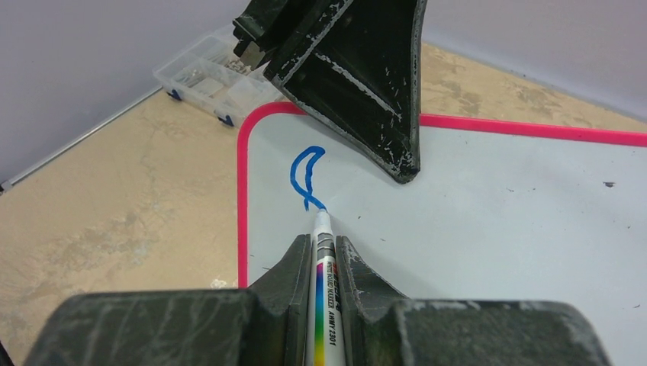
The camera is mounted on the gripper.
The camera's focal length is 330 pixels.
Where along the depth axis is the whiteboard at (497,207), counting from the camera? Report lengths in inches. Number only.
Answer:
6.5
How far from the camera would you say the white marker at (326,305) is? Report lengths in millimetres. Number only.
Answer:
97
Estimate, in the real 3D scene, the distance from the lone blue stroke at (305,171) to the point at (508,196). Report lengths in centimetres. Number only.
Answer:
10.2
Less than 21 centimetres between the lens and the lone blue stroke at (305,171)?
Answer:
yes
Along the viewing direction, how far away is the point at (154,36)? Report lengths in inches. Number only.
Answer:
22.1
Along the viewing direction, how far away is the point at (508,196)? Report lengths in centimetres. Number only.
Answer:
16.3
